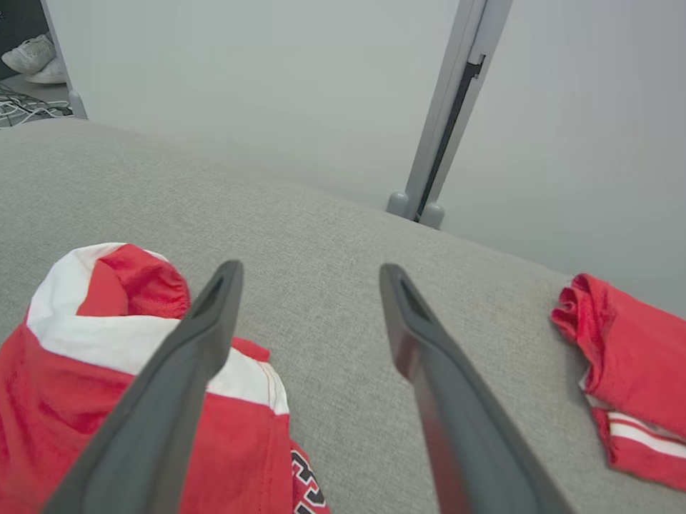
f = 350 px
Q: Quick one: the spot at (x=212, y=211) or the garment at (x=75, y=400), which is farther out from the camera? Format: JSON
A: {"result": "spot at (x=212, y=211)"}
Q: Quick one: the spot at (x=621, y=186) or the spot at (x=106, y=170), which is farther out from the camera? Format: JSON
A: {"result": "spot at (x=621, y=186)"}
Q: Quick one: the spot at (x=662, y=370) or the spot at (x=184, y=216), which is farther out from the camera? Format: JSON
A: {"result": "spot at (x=184, y=216)"}
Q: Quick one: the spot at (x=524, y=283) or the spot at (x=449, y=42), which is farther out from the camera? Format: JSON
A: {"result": "spot at (x=449, y=42)"}
